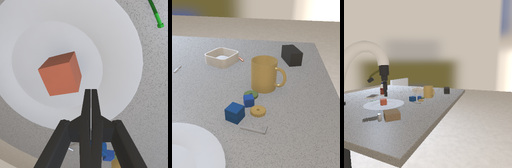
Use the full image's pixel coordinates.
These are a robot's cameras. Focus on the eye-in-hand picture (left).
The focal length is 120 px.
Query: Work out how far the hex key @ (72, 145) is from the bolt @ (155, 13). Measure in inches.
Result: roughly 13 inches
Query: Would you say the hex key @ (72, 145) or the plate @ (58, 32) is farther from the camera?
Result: the hex key
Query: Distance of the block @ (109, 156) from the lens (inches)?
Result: roughly 11 inches
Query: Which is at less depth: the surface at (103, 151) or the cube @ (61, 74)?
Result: the cube @ (61, 74)
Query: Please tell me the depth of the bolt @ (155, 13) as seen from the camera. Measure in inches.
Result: roughly 5 inches
